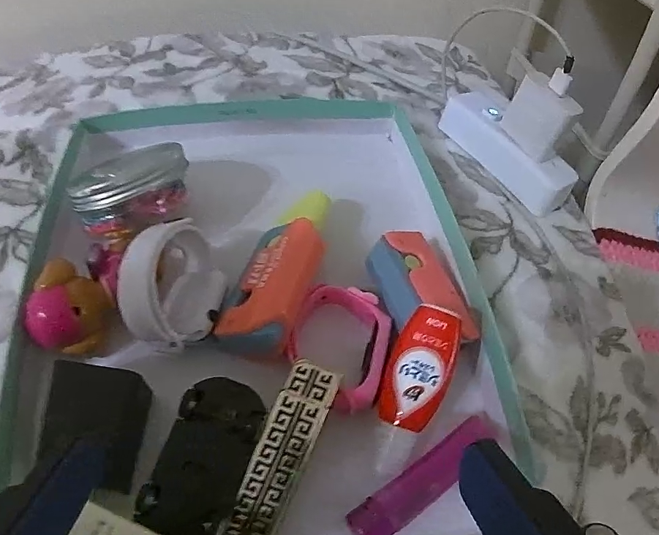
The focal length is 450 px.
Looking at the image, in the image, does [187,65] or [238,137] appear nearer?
[238,137]

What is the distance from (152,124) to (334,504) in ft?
0.88

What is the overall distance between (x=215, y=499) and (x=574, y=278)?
26.2cm

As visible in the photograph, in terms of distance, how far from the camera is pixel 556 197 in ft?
0.99

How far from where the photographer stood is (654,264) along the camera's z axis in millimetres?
323

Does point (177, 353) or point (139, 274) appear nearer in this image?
point (139, 274)

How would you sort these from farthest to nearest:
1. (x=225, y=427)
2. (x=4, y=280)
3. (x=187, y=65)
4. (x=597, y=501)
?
(x=187, y=65) → (x=4, y=280) → (x=597, y=501) → (x=225, y=427)

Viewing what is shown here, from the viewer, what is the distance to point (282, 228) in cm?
22.9

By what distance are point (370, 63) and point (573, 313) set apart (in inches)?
11.67

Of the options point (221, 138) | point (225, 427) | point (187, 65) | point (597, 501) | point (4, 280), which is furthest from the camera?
point (187, 65)

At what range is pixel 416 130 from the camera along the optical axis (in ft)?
1.15

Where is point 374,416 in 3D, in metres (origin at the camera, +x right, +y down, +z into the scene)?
(0.022, 0.069, 0.201)

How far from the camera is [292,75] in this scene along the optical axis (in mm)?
379

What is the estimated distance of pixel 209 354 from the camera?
8.26 inches

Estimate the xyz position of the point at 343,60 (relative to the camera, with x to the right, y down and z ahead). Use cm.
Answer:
(1.8, -20.3, 41.0)

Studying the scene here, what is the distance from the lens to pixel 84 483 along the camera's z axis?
86mm

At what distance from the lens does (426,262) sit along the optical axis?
233 millimetres

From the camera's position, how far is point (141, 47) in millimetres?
398

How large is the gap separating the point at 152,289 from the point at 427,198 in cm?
17.6

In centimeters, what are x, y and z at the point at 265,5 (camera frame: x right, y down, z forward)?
(-6.1, -28.9, 43.1)

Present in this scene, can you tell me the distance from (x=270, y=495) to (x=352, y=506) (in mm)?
42

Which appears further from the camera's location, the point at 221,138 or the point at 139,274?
the point at 221,138

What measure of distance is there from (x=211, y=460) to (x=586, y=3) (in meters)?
0.66
